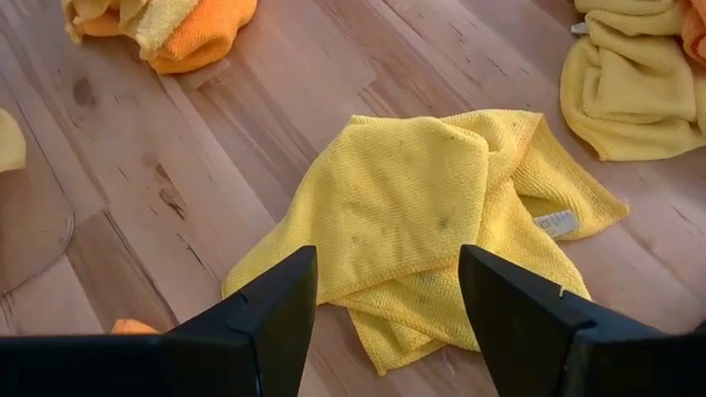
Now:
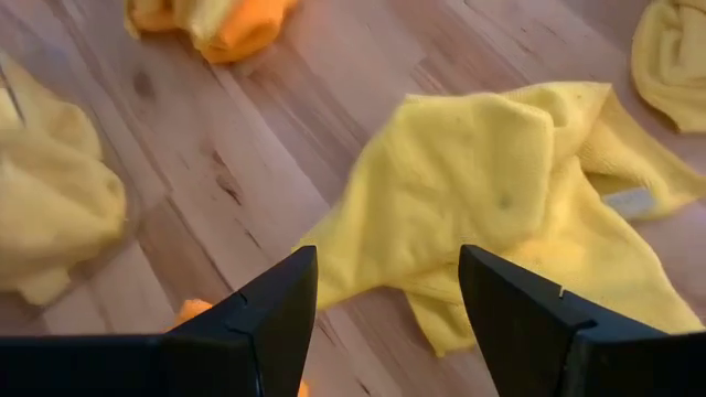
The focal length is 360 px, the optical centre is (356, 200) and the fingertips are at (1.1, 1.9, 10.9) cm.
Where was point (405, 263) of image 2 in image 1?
[348, 280]
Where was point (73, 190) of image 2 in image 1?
out of view
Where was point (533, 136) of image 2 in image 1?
[470, 159]
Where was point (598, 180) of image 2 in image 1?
[530, 202]
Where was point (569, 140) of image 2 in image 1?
[504, 164]
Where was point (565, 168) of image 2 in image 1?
[500, 190]
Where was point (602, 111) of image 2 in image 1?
[534, 139]
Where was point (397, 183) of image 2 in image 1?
[342, 201]
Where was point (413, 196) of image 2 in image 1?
[356, 214]
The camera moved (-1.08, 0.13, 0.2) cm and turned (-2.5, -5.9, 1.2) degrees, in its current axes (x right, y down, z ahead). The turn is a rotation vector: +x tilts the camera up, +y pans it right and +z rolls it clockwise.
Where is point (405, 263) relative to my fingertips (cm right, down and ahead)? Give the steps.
In image 1: (348, 280)
Lens distortion: small
Without the rotation = (348, 280) rotated by (2.5, 5.9, -1.2) degrees = (387, 264)
Disparity in x = 387 − 405 = -18 px
Pixels from centre = 387 − 356 = 31 px
Depth = (focal length × move right − pixels from centre × move ahead) ÷ disparity = (360 × (-1.08) − 31 × 0.2) ÷ (-18) = (-388.8 − 6.2) ÷ (-18) = -395 ÷ (-18) = 21.9 cm
Right of the camera = (x − centre x) × depth ÷ focal length = (405 − 356) × 21.9 ÷ 360 = 3.0 cm
Down from the camera = (y − centre y) × depth ÷ focal length = (263 − 200) × 21.9 ÷ 360 = 3.8 cm
From the fingertips = (right, down, depth) − fingertips = (3.0, 3.8, 21.9) − (1.1, 1.9, 10.9) = (1.9, 1.9, 11.0) cm
Between the fingers? no
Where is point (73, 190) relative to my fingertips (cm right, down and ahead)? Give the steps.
In image 1: out of view, so can't triangulate
Estimated depth ≈ 22.4 cm
Right of the camera ≈ -17.9 cm
Down from the camera ≈ -0.6 cm
From the fingertips = (right, down, depth) − fingertips = (-17.9, -0.6, 22.4) − (1.1, 1.9, 10.9) = (-19.0, -2.5, 11.5) cm
Between the fingers? no
